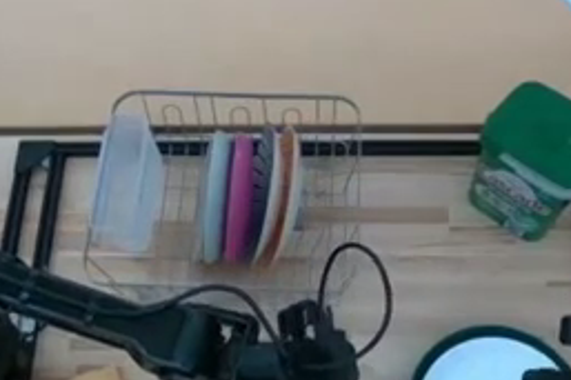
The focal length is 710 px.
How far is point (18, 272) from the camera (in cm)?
64.8
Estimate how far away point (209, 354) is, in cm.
67.7
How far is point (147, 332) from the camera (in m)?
0.662
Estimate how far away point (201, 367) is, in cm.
66.5
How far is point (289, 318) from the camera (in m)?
0.820
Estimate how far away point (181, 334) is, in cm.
66.6
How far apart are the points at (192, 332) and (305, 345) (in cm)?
10.8
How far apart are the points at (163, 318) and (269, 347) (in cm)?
10.6
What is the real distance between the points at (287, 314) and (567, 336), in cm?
30.6
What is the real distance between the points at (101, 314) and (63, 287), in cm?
4.2
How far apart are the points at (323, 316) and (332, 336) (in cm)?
7.1
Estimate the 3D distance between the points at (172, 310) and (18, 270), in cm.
14.3
